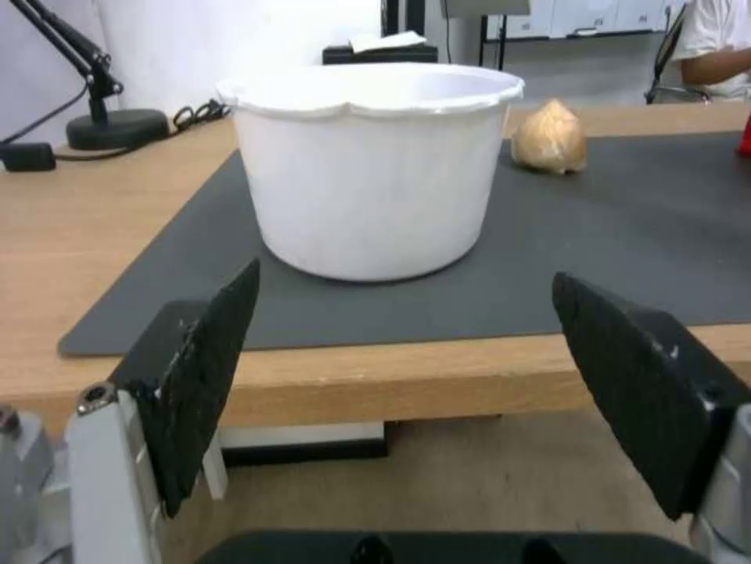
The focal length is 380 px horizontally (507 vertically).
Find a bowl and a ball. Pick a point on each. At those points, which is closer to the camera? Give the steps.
Bowl: at (371, 169), depth ≈ 21.6 cm
Ball: at (551, 142), depth ≈ 41.6 cm
Comparison: 21.6 < 41.6
Closer: bowl
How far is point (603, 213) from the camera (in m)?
0.347
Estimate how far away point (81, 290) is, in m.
0.263
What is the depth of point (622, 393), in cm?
9.2
